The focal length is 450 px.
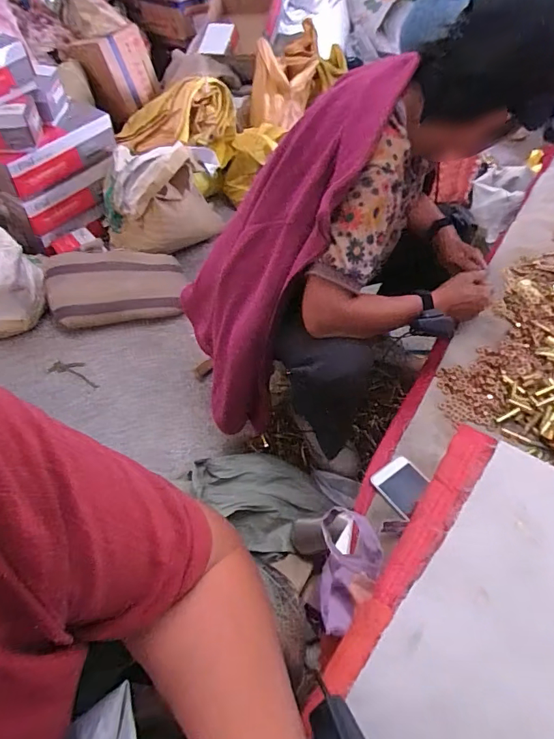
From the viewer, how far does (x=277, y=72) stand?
1.745m

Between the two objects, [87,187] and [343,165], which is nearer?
[343,165]

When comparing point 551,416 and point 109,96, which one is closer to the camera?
point 551,416

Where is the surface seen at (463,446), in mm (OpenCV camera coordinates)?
(183, 76, 446)

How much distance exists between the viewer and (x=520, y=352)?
0.807m

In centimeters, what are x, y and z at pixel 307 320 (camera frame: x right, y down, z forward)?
(5.0, -7.9, 73.7)

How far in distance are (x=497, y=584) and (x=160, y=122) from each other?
1728 millimetres

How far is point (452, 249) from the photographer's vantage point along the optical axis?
0.938m

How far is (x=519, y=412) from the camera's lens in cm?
71.7

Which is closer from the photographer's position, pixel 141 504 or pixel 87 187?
pixel 141 504

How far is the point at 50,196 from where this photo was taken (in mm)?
1481

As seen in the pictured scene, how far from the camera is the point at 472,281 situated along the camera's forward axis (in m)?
0.810

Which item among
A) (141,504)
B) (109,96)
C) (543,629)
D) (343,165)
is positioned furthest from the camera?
(109,96)

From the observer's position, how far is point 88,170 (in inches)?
60.54

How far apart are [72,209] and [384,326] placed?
1.281 meters

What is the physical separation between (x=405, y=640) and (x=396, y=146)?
0.635 m

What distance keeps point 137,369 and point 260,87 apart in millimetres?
1256

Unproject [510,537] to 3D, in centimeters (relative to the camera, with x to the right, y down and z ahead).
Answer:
(19.9, 14.4, 38.6)

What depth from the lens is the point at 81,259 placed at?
4.740 feet

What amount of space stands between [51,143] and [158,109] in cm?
42.4

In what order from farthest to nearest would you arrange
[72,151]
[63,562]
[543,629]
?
[72,151]
[543,629]
[63,562]

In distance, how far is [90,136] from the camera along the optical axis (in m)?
1.502

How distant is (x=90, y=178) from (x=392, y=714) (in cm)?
169.7
